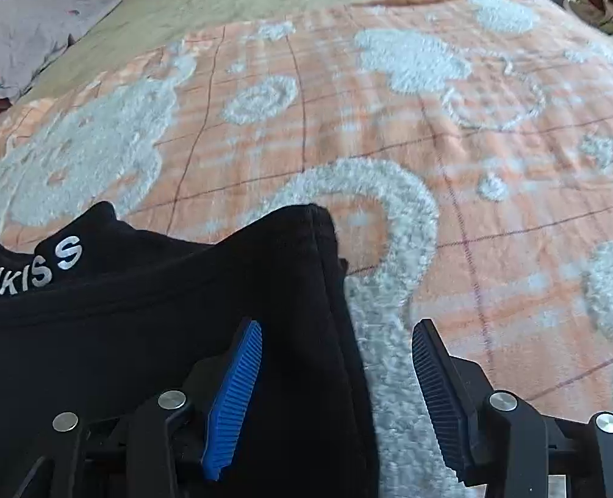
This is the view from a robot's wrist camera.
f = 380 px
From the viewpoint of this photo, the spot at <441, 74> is 25 cm away.
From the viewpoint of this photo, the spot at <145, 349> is 14 cm away.
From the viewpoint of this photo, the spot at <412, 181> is 19 cm away.
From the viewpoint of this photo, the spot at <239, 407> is 9 cm away.
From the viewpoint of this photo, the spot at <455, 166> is 19 cm away.
